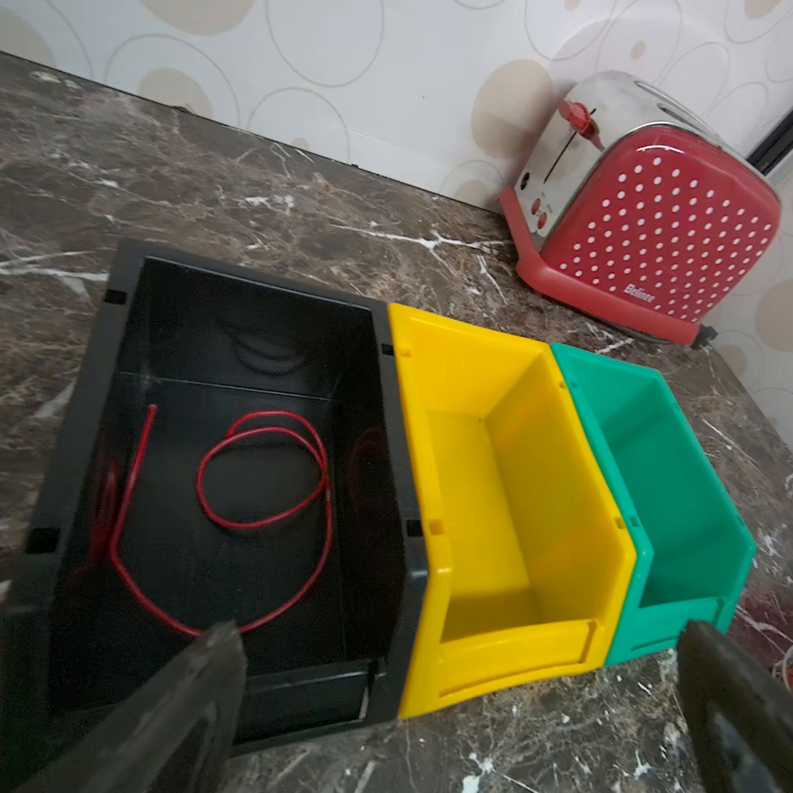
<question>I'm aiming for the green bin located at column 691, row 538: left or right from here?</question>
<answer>Right.</answer>
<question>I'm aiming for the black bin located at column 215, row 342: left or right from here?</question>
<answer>Left.</answer>
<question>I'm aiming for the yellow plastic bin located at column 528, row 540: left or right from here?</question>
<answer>Right.</answer>
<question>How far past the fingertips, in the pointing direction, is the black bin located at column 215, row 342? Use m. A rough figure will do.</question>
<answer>0.15 m.</answer>
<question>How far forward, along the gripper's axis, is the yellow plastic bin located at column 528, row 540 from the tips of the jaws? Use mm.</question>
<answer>156 mm.</answer>
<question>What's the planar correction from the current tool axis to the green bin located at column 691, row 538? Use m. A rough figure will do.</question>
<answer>Right by 0.17 m and down by 0.15 m.</answer>
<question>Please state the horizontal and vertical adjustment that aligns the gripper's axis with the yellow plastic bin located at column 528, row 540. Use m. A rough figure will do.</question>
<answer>Right by 0.04 m and down by 0.12 m.</answer>
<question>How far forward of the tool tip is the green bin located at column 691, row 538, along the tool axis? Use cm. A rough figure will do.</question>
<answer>18 cm.</answer>
